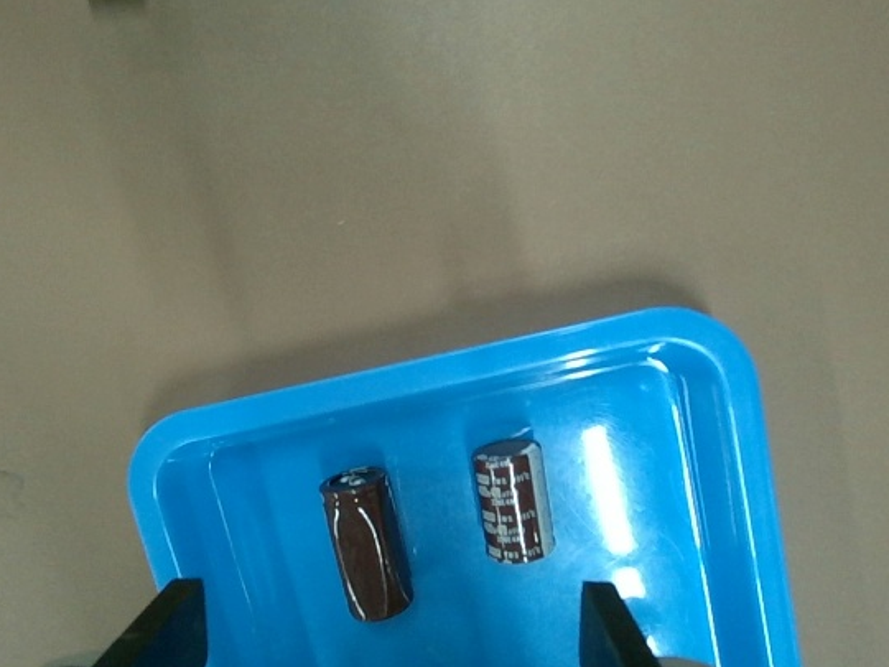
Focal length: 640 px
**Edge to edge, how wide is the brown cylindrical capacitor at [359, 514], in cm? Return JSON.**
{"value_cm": 2.8}

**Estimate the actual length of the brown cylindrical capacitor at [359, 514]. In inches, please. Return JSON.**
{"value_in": 2.6}

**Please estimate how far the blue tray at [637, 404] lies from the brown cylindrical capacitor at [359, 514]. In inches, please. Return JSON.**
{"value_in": 5.1}

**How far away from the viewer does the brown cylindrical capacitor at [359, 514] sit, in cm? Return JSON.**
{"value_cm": 27.0}

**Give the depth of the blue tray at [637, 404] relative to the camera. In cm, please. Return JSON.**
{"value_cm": 27.8}

